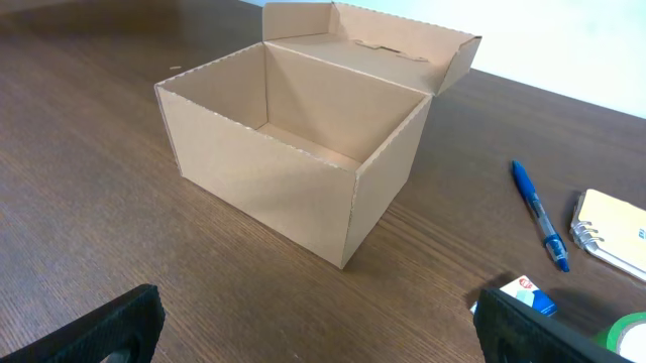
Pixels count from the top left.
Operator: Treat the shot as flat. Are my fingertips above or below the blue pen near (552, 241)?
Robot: Below.
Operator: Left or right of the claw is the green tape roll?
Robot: Right.
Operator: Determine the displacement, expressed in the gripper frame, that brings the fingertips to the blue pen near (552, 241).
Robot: Right 20.4 centimeters / down 9.7 centimeters / forward 16.8 centimeters.
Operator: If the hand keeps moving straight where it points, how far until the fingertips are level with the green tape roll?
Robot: Approximately 6.2 centimeters.
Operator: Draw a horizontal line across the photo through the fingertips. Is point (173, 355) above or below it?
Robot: Below.
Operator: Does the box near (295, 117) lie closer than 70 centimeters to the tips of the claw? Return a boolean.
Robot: True
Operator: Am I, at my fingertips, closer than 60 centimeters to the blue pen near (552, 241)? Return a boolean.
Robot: True
